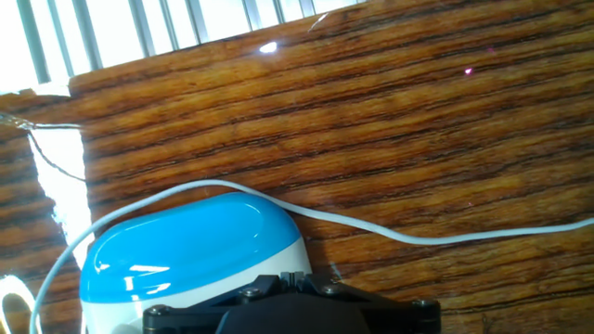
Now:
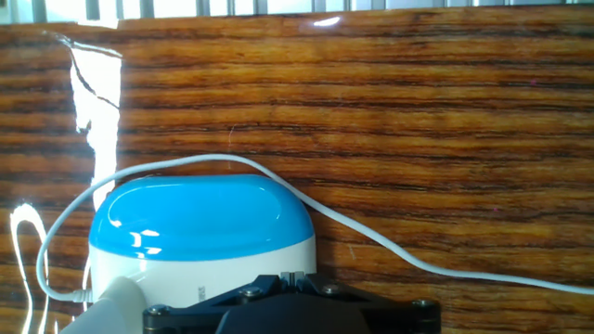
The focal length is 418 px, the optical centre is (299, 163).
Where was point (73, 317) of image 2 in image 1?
out of view
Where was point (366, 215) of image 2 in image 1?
[346, 207]
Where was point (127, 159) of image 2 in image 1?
[102, 209]
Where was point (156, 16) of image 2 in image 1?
[105, 66]
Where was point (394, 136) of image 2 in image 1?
[353, 126]
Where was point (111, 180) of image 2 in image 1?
[90, 233]
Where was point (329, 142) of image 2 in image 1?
[295, 146]
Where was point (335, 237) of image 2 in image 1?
[322, 236]
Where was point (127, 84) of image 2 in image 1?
[89, 137]
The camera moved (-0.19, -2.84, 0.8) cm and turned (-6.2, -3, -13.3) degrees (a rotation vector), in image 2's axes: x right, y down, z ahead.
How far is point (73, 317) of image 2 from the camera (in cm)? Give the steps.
In image 1: out of view, so can't triangulate
Depth: about 31.8 cm
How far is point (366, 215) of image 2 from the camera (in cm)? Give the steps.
In image 1: (346, 207)
Lens distortion: small
With the camera's turn undone = (346, 207) rotated by (6.2, 3, 13.3) degrees = (362, 174)
Disparity in y = 174 - 215 = -41 px
Pixels from centre = 174 - 163 = 11 px
Depth = (focal length * move down - pixels from centre * move ahead) / disparity = (418 * (-2.84) - 11 * 0.8) / (-41) = (-1187.12 - 8.8) / (-41) = -1195.92 / (-41) = 29.2 cm
